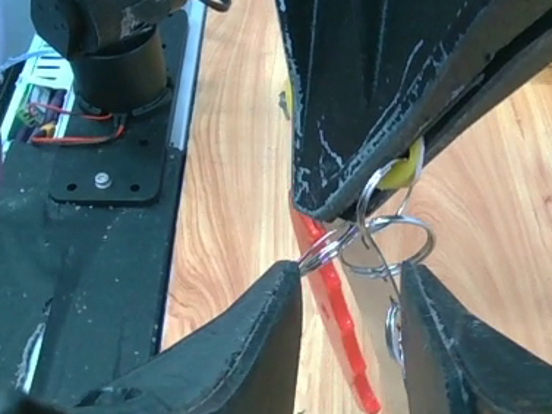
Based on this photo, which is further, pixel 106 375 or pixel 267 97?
pixel 267 97

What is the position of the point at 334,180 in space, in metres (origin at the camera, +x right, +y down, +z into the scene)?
(0.013, -0.006, 0.139)

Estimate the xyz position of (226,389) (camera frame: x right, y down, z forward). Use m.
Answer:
(-0.006, 0.023, 0.080)

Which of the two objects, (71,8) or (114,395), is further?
(71,8)

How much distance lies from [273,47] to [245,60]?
0.092ft

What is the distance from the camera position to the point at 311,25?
0.14 m

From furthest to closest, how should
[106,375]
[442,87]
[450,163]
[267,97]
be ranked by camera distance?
[267,97] → [450,163] → [106,375] → [442,87]

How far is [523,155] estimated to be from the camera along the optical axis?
453mm

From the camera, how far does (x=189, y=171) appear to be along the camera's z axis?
44.9 cm

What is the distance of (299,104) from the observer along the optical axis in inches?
5.66

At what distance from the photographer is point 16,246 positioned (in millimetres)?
408

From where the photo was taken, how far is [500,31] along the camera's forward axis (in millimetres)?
100

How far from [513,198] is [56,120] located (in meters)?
0.33

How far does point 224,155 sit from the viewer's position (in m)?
0.46

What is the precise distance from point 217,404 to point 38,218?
0.38m

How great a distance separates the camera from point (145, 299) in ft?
1.27

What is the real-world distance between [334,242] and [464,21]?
0.07 metres
